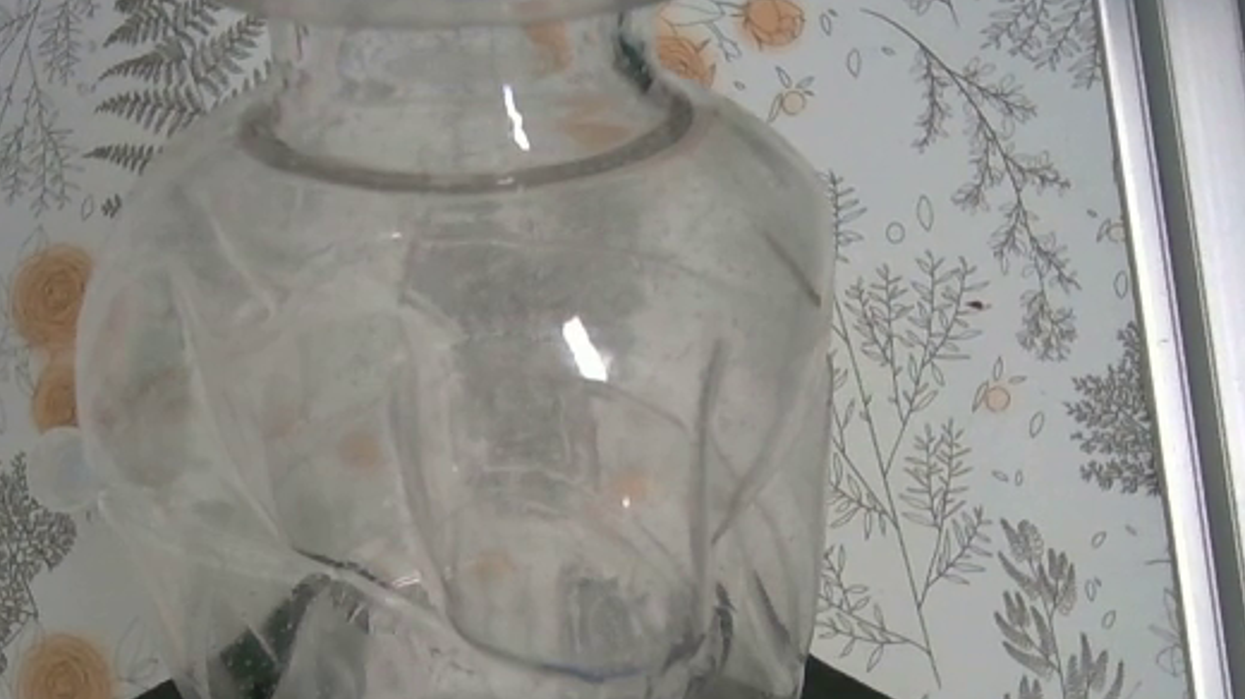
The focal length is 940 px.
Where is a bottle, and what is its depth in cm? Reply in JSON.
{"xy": [456, 326], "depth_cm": 33.0}
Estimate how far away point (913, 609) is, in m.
0.299
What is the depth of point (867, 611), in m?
0.301
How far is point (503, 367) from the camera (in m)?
0.327
